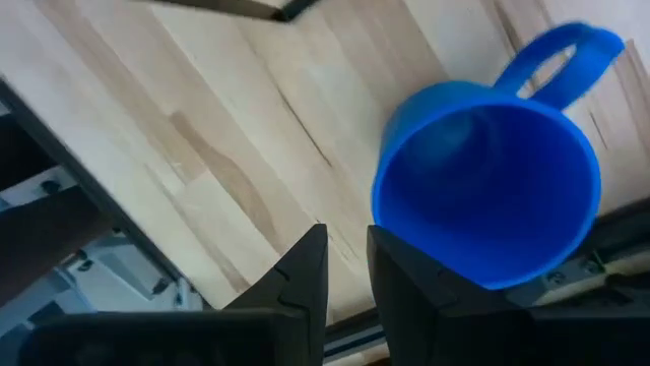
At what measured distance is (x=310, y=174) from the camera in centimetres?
23.8

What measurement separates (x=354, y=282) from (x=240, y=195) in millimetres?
116

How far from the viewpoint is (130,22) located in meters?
0.219

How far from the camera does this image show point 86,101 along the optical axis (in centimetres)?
25.0

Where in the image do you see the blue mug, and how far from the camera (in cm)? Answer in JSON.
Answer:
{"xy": [488, 183], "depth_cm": 19.3}

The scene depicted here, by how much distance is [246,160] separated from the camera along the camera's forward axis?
24.3 cm

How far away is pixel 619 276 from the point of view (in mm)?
220

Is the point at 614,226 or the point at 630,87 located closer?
the point at 630,87

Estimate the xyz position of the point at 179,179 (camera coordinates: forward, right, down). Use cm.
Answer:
(26.2, -11.5, -0.3)

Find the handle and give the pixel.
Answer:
(559, 56)

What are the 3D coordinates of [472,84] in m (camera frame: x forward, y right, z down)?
(0.158, 0.072, -0.047)

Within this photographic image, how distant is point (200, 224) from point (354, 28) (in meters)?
0.192

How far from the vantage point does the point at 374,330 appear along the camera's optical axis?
0.916 feet

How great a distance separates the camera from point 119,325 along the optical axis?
0.111ft

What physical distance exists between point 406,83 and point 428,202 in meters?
0.074

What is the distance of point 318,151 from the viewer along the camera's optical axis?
23.1 centimetres

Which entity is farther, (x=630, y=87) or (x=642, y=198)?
(x=642, y=198)

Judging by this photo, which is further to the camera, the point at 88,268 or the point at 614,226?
the point at 88,268

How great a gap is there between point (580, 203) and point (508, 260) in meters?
0.036
